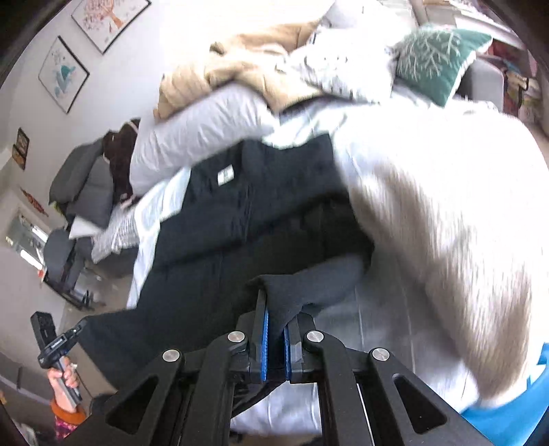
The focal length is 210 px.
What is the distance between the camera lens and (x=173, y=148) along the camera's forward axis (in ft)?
2.23

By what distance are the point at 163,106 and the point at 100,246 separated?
1029 millimetres

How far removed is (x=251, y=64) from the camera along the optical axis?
0.49 meters

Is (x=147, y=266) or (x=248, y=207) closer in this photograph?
(x=248, y=207)

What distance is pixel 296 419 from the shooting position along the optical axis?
0.22 meters

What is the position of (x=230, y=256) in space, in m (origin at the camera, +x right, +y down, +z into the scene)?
(-0.092, 0.036, 0.420)

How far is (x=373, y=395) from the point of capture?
50 millimetres

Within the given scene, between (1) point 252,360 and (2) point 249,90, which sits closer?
(1) point 252,360

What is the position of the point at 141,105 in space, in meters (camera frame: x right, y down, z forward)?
(-0.915, -0.913, 1.003)

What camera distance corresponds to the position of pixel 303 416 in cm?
21.6

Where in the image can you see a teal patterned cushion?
(436, 58)

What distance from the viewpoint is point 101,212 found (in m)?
1.05

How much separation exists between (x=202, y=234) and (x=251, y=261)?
15.9 centimetres

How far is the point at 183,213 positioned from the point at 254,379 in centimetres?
57.1

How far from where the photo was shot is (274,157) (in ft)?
1.58

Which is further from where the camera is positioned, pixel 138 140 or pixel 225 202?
pixel 138 140

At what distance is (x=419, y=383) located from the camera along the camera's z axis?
4.5cm

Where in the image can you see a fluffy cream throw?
(446, 213)

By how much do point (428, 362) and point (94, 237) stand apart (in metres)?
1.78
